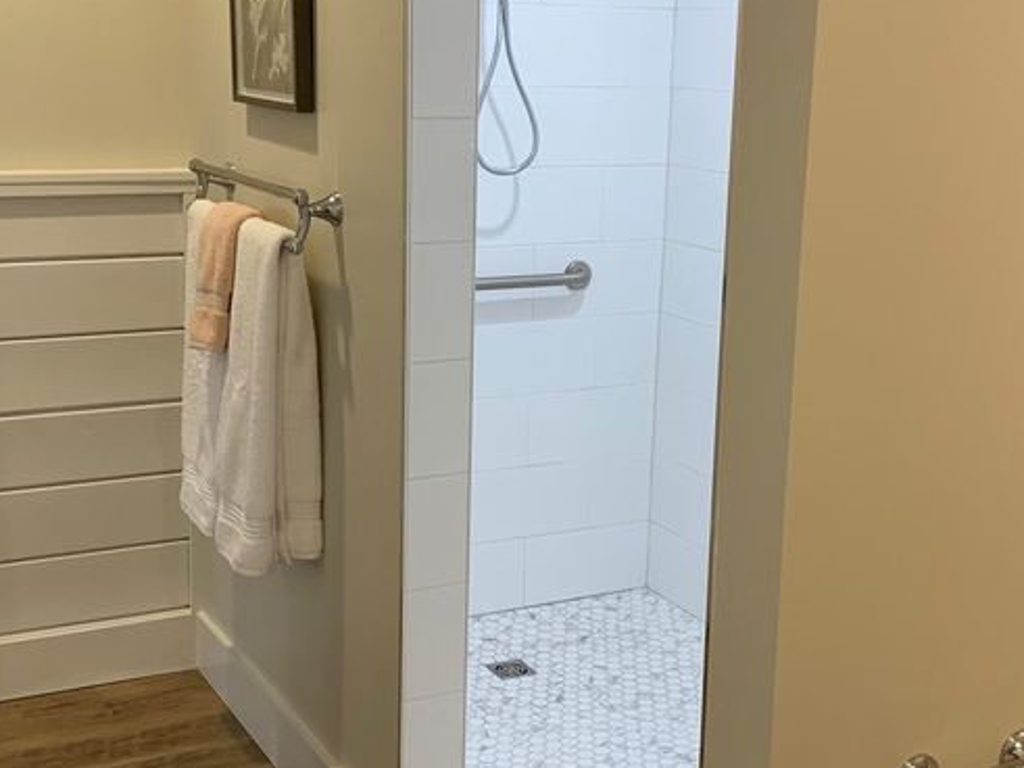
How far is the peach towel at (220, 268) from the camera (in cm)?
293.4
